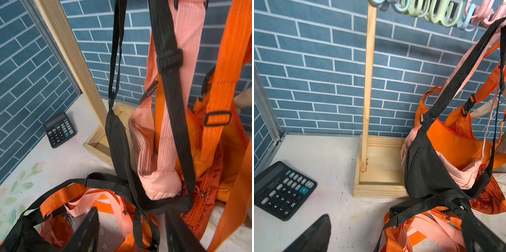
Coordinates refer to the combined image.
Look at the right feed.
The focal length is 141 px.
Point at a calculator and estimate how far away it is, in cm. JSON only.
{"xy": [278, 190], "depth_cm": 40.6}
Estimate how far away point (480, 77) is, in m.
0.588
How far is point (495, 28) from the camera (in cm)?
27.8
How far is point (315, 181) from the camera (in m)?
0.452
